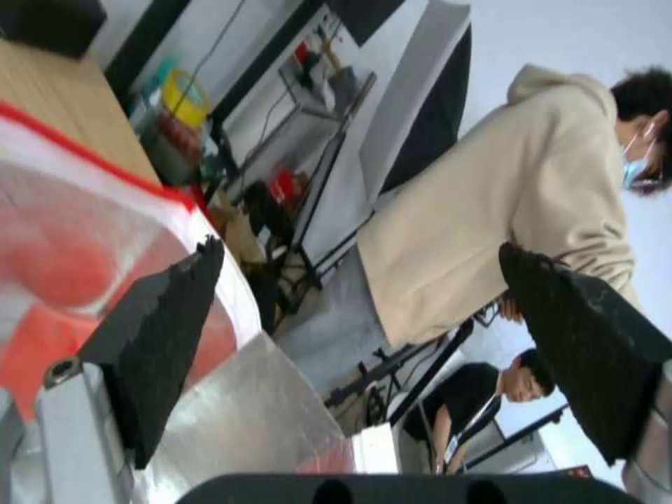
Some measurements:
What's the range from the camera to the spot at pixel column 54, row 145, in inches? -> 8.0 inches.
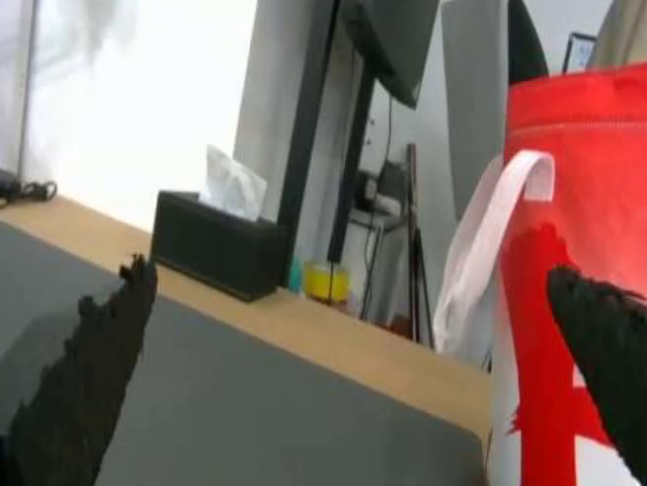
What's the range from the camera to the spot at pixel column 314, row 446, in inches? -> 18.6 inches.
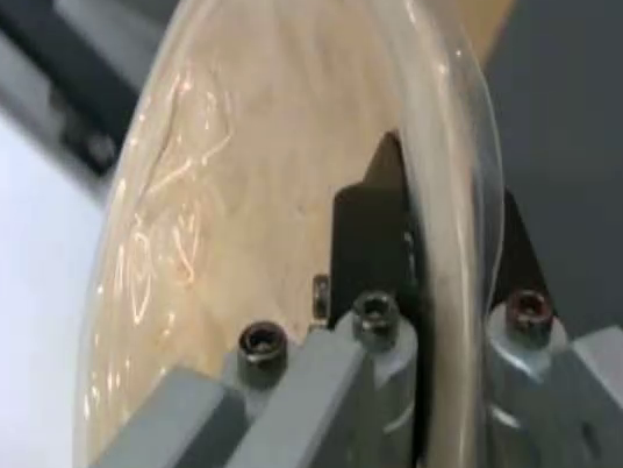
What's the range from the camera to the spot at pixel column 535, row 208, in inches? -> 12.7 inches.
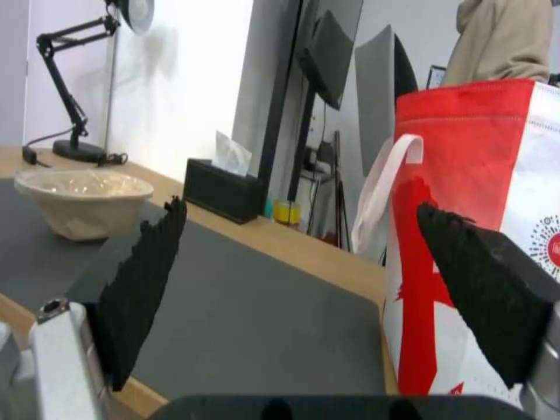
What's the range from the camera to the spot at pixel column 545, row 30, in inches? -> 33.6 inches.
